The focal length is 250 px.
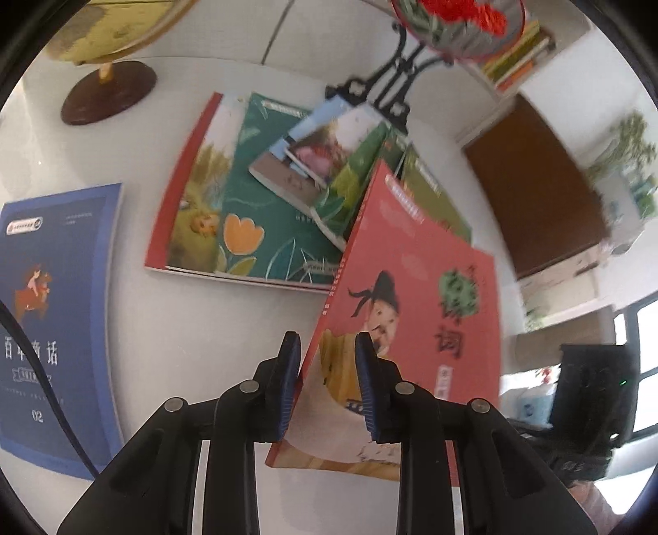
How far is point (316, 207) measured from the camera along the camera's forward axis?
178mm

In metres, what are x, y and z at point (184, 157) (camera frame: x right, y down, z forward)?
(-0.122, -0.100, 0.175)

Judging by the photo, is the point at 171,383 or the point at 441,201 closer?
the point at 171,383

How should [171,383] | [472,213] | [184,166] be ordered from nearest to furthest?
[171,383]
[184,166]
[472,213]

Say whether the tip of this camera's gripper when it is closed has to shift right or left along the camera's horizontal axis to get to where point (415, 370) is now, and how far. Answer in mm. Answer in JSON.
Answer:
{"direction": "right", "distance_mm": 56}

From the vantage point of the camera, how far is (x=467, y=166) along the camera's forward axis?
482 millimetres

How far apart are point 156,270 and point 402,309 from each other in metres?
0.17

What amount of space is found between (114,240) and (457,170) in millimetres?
553

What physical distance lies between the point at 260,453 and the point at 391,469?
8.7 cm

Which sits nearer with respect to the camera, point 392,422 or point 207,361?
point 392,422

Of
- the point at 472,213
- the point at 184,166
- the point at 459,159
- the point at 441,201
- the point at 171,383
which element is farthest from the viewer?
the point at 459,159

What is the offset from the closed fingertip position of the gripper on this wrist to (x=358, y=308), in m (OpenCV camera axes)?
(0.017, -0.016, 0.003)

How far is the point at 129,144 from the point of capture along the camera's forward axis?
0.16 metres

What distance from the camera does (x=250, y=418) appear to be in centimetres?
6.3

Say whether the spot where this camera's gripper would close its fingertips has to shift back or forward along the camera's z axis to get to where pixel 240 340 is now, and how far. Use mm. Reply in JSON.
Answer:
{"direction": "forward", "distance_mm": 30}

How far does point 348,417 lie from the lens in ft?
0.36

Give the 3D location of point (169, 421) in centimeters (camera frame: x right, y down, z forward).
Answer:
(-4.5, 4.2, 5.3)

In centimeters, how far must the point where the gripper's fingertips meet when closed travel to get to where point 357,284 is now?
3.5

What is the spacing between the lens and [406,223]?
178mm

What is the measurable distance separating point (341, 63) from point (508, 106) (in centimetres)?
41.1

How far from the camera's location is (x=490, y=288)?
199 millimetres

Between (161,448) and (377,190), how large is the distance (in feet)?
0.61

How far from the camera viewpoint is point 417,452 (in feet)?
0.15

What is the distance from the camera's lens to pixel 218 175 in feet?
0.58

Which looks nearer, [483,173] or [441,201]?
[441,201]

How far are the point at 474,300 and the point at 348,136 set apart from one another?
0.697 ft

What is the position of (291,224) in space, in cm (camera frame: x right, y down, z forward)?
(-2.7, -3.9, 19.1)
